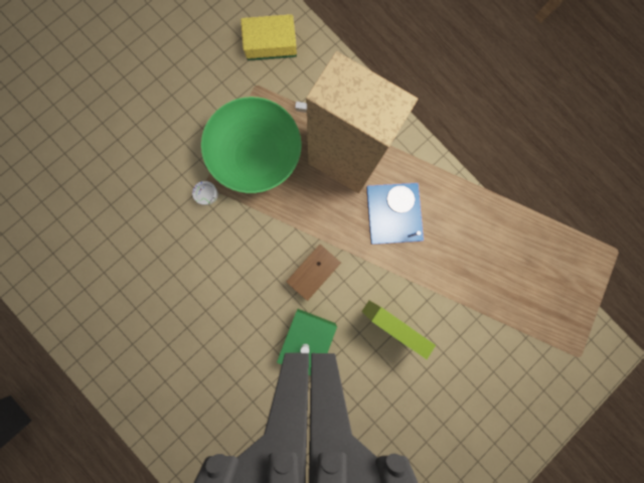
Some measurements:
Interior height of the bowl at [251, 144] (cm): 5 centimetres
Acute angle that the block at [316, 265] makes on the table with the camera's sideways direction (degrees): 48 deg
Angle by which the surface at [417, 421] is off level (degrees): 0 deg
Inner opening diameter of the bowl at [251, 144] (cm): 15 centimetres
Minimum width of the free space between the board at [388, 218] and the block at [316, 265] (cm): 6 centimetres
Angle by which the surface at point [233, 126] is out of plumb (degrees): 44 deg
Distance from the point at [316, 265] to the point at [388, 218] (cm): 14 centimetres
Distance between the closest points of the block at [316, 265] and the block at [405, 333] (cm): 8 centimetres
